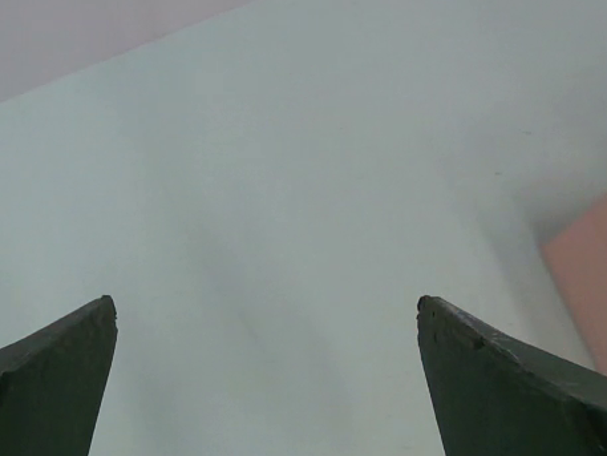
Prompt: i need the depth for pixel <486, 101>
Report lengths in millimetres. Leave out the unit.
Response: 497

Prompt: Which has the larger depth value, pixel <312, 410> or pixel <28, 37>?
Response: pixel <28, 37>

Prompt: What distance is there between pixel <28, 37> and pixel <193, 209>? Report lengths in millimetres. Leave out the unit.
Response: 216

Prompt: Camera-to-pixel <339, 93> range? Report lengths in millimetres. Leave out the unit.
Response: 500

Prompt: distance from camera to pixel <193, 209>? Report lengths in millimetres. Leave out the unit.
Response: 452

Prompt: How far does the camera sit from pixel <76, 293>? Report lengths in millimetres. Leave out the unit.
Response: 422

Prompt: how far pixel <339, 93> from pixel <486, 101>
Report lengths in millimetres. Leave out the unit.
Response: 137

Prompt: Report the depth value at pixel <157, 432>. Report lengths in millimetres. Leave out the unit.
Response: 380

